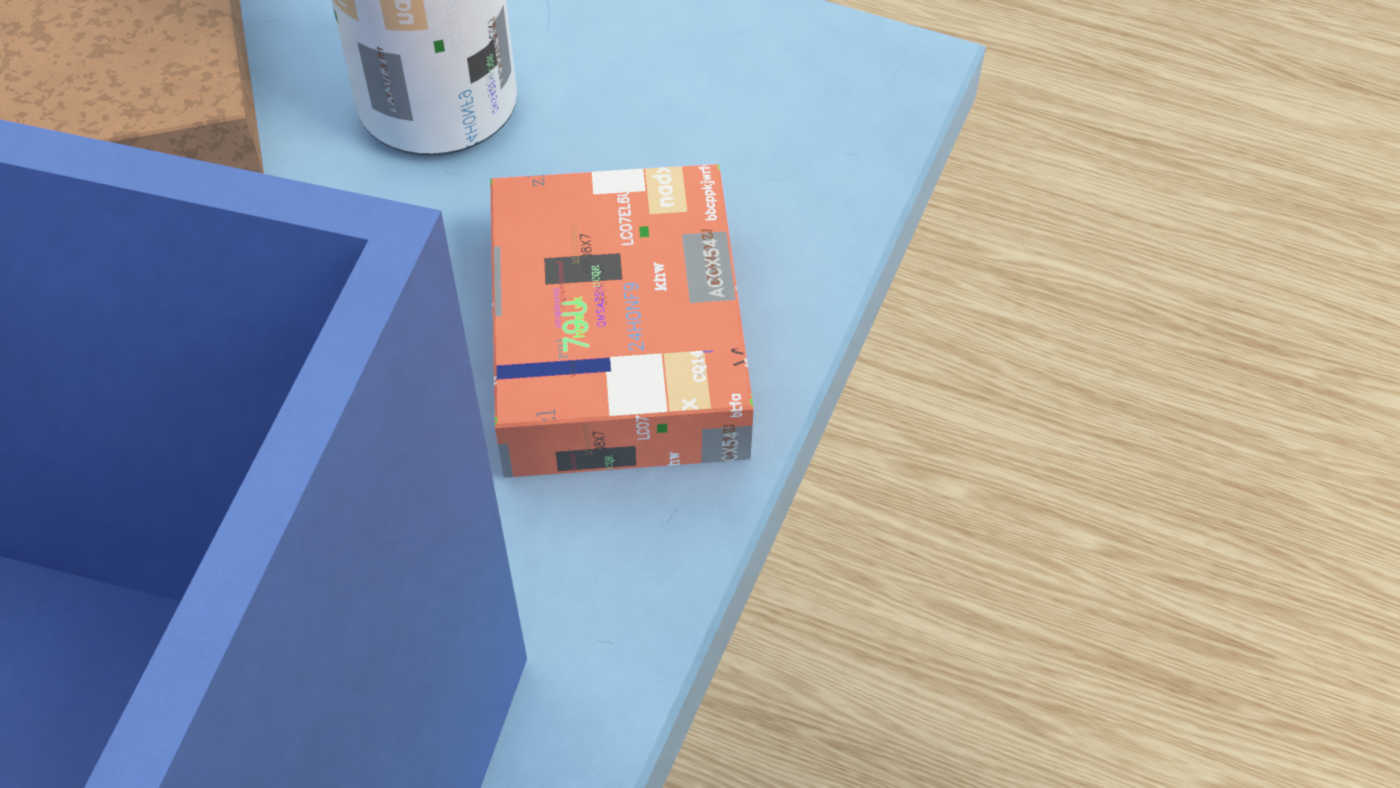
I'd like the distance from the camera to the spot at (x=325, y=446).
About 22.6 cm
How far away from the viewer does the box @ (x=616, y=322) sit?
About 42.4 cm
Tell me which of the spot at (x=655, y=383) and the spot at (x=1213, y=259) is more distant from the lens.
The spot at (x=1213, y=259)
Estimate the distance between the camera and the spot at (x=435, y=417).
About 27.4 cm
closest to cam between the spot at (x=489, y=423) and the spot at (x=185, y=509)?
The spot at (x=185, y=509)
